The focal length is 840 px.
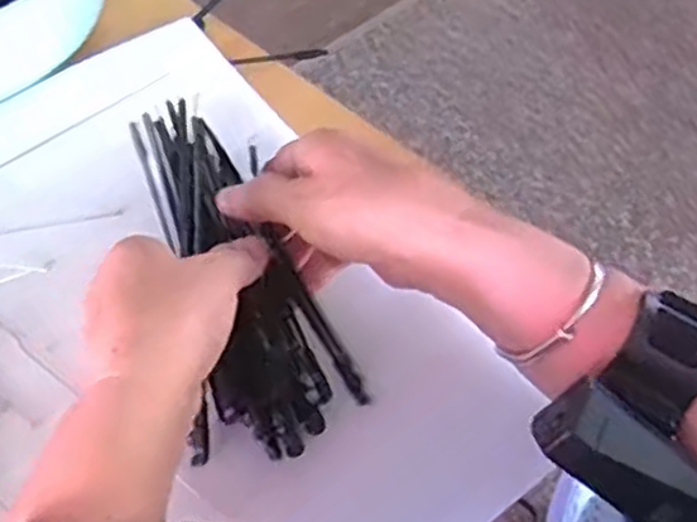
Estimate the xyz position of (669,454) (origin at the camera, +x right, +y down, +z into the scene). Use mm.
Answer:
(122, 74, 320)

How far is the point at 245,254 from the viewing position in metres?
0.390

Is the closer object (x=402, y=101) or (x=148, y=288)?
(x=148, y=288)

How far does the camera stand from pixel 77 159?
0.504 meters

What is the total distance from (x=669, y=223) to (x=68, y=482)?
1.326 m

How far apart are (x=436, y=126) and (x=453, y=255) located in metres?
1.249

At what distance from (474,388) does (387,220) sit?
0.308 feet

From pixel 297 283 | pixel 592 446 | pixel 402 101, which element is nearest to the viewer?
pixel 592 446

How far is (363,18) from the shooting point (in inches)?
75.15

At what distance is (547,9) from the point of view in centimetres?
181.3

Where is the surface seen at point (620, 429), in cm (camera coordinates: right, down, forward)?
(10.2, 6.3, 31.5)

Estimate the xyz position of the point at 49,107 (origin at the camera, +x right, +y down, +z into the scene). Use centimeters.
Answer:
(-18.7, -9.6, 52.7)

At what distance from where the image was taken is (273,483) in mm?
403

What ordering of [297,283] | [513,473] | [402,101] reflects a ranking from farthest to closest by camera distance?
[402,101], [297,283], [513,473]

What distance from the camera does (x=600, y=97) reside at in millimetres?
1633

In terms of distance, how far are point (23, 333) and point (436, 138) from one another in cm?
119.6

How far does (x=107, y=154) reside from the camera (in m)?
0.506

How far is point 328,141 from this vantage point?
1.289ft

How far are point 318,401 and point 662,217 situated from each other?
1183 millimetres

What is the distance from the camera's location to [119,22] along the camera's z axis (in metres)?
0.603

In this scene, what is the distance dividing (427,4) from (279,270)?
1.504 meters

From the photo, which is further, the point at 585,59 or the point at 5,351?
the point at 585,59

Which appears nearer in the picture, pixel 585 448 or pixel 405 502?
pixel 585 448
